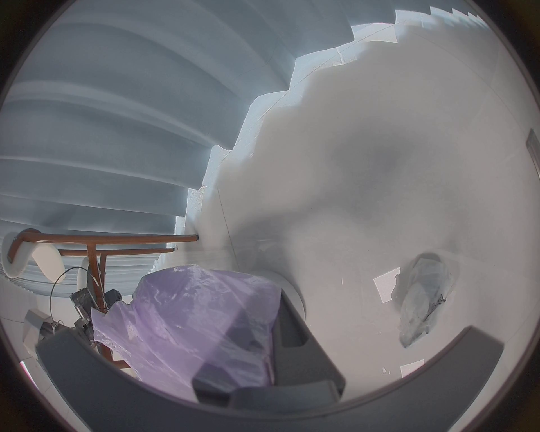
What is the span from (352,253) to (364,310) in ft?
0.325

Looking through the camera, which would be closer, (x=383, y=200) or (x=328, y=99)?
(x=383, y=200)

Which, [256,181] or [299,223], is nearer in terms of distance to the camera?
[299,223]

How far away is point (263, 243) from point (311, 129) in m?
0.272

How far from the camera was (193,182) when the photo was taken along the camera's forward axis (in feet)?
1.528

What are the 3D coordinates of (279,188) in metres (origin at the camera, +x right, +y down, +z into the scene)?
(0.021, -0.061, 0.315)

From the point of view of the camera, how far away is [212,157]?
529 mm

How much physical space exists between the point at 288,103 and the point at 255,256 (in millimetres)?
394

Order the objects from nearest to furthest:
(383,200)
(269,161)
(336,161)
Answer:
1. (383,200)
2. (336,161)
3. (269,161)

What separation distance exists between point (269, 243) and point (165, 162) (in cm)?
38.8

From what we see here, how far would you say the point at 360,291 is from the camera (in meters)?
0.197

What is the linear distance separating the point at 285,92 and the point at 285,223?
13.77 inches

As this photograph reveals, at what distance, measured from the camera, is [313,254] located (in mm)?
259

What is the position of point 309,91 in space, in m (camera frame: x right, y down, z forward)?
(0.094, -0.296, 0.273)

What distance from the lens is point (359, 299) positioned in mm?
196

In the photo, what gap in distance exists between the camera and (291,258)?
0.942 ft

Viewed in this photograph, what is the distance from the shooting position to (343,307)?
21.2cm

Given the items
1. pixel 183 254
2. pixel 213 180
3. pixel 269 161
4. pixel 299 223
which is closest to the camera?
pixel 299 223

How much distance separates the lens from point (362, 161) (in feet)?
0.678

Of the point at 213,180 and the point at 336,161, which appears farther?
the point at 213,180

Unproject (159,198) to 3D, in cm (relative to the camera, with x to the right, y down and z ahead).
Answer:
(-42.8, -7.0, 48.1)

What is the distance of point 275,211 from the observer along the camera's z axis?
31.9 cm

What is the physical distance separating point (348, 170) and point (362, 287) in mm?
194
